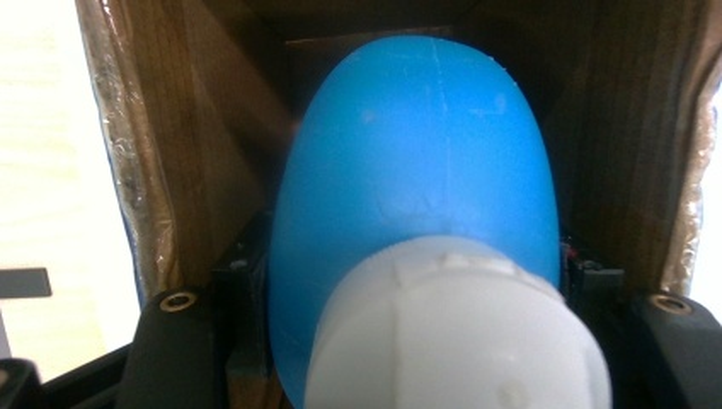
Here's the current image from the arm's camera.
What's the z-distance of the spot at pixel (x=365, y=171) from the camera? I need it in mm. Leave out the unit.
66
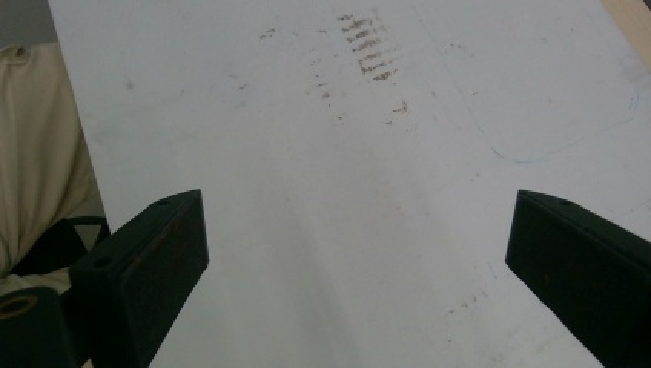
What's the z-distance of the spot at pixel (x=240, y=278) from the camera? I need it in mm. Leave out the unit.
234
